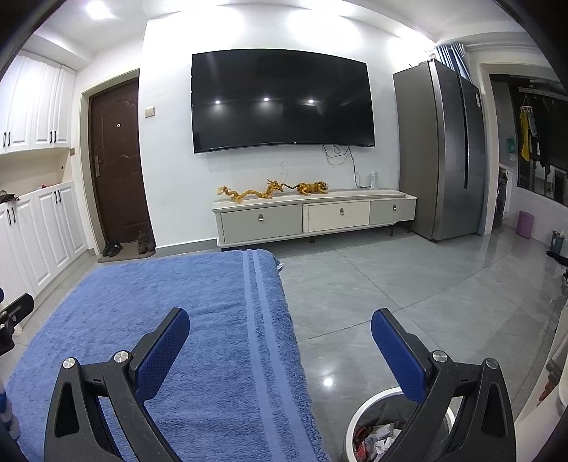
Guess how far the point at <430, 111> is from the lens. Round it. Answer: about 1.3 metres
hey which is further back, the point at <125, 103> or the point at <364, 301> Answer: the point at <125, 103>
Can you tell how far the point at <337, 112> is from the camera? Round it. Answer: about 1.6 metres
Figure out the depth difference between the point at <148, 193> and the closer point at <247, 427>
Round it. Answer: about 1.4 metres
